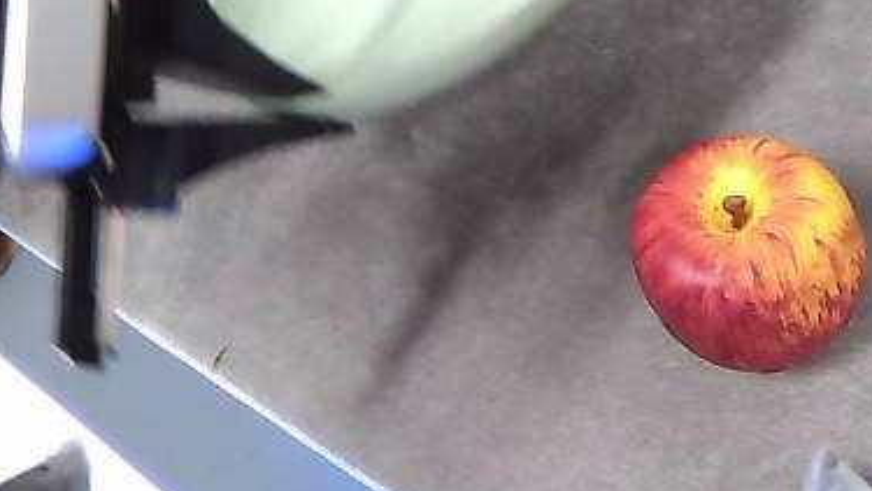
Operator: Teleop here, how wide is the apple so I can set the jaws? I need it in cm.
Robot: 6.9
